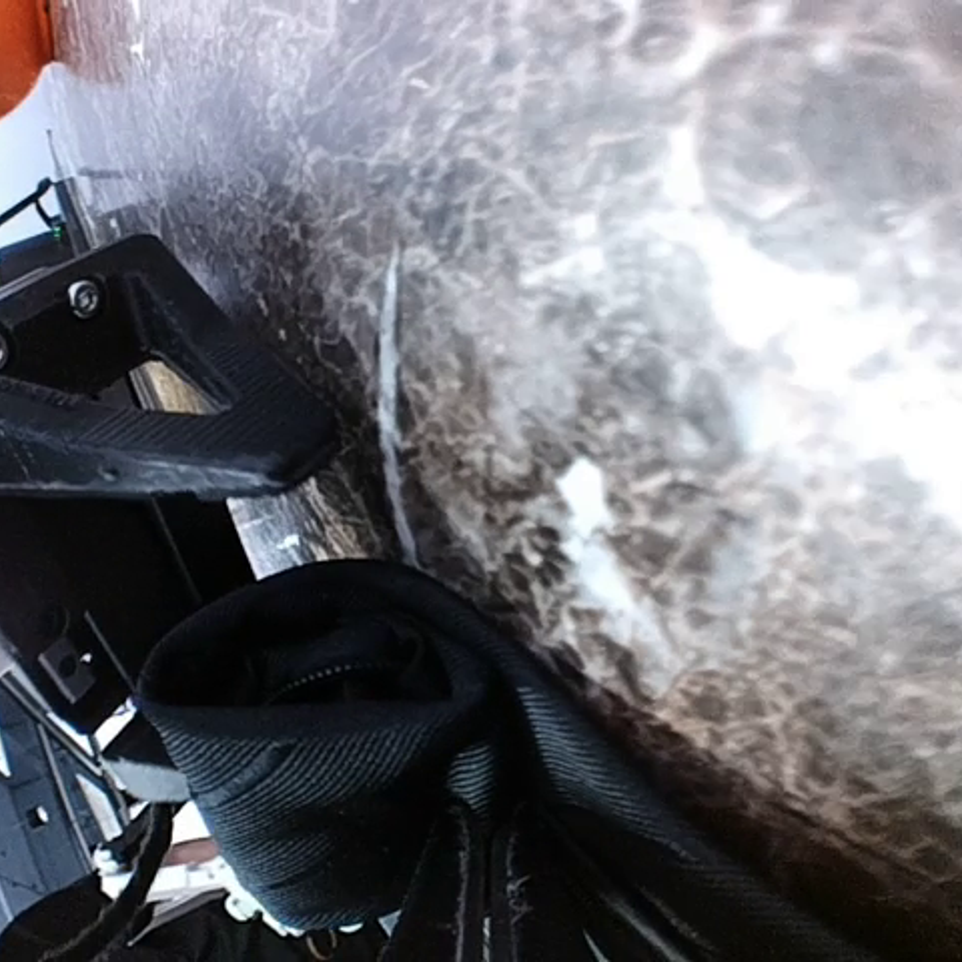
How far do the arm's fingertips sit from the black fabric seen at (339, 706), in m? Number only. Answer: 0.036
